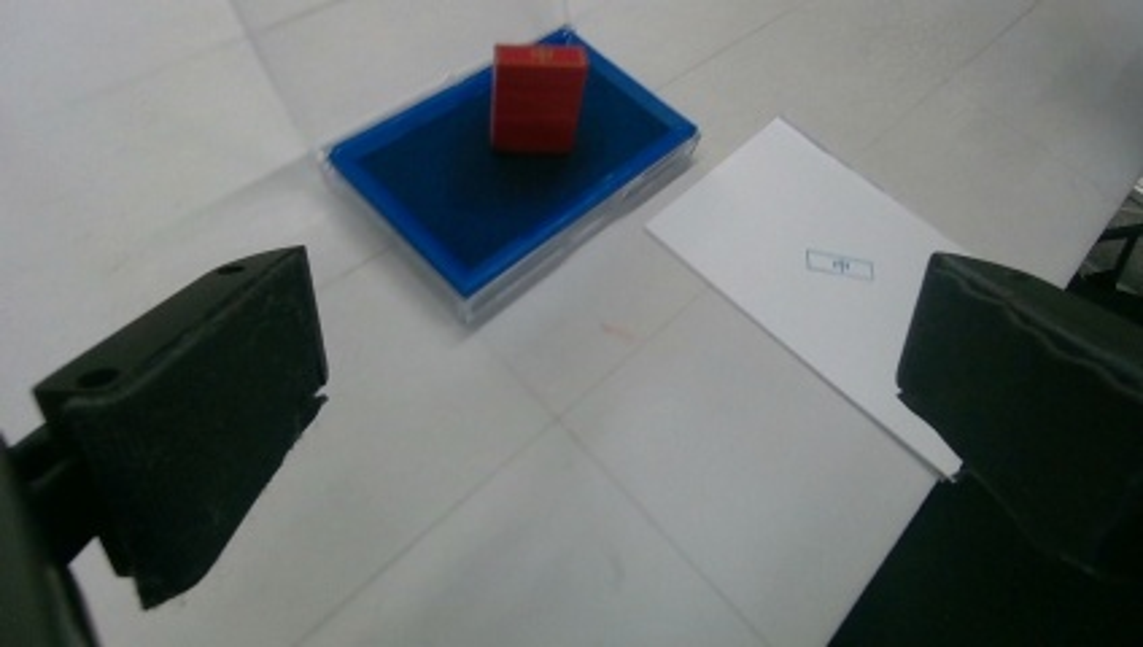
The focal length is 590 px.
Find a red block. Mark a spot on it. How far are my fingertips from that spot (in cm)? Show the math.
Where the fingertips would meet: pixel (597, 298), depth ≈ 10.8 cm
Red block: pixel (537, 71), depth ≈ 20.6 cm
Ahead = object depth − fingertip depth = 20.6 − 10.8 = 9.8 cm
Right of the fingertips ≈ -1.7 cm
Down from the fingertips ≈ -8.4 cm
Distance = √(ahead² + right² + down²) = √(9.8² + (-1.7)² + (-8.4)²) = 13.0 cm
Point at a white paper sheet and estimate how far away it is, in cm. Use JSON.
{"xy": [796, 235], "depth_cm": 25.6}
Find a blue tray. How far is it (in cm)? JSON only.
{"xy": [478, 203], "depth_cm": 22.2}
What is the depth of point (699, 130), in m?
0.280
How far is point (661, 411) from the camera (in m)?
0.207
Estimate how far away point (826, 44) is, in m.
0.330
